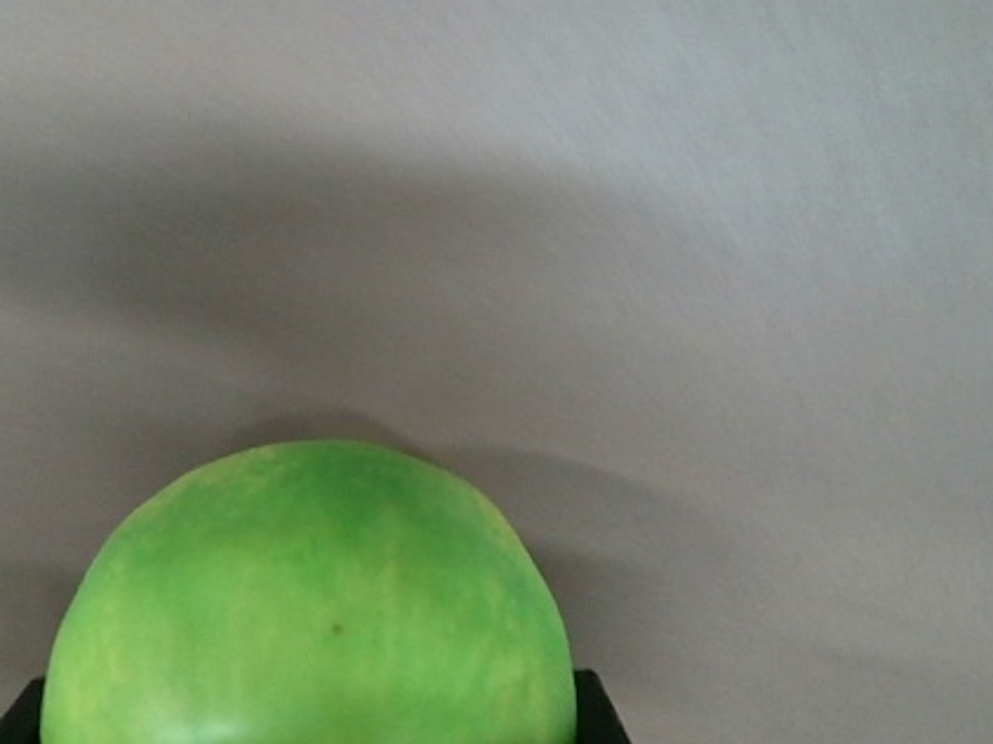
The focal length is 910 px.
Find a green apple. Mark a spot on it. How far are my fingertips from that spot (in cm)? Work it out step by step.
Where the fingertips would meet: at (315, 700), depth ≈ 16.4 cm
Green apple: at (309, 712), depth ≈ 10.6 cm
Ahead = object depth - fingertip depth = 10.6 - 16.4 = -5.8 cm
Right of the fingertips ≈ 0.3 cm
Down from the fingertips ≈ -2.0 cm
Total distance = √(ahead² + right² + down²) = √((-5.8)² + 0.3² + (-2.0)²) = 6.1 cm
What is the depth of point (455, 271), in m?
0.165
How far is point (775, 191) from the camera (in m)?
0.156
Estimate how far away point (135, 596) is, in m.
0.116
